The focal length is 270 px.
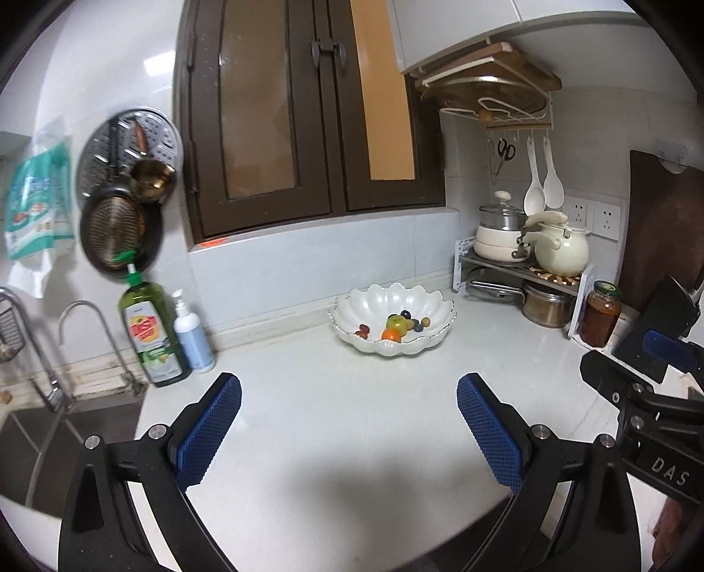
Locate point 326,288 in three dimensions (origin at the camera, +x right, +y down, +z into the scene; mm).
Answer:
(-60, -25, 694)

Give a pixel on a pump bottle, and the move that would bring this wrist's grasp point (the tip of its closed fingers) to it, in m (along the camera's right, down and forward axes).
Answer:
(192, 335), offset (-0.323, 0.041, 0.359)

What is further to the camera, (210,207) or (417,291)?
(417,291)

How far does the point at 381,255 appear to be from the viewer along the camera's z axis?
72.6 centimetres

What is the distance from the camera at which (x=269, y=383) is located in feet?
1.631

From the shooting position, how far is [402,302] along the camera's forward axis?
0.705 m

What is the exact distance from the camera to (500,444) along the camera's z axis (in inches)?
2.79

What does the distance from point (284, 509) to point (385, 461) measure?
15.2 centimetres

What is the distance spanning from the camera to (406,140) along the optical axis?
72.4cm

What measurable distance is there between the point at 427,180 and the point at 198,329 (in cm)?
76.6

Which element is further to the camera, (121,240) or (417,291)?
(417,291)

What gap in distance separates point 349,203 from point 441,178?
348 millimetres

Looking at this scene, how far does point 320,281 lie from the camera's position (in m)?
0.681

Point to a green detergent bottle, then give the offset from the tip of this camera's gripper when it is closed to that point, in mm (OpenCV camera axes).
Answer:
(152, 335), offset (-397, 39, 307)

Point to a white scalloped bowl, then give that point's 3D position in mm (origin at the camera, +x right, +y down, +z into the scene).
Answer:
(423, 304), at (187, 15, 673)

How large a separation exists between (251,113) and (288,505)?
79.3 centimetres

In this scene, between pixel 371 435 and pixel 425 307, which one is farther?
pixel 425 307

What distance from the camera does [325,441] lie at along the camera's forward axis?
0.364m

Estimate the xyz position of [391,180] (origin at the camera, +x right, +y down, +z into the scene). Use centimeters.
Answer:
(12.3, -34.7, 73.6)

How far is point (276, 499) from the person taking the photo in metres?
0.270
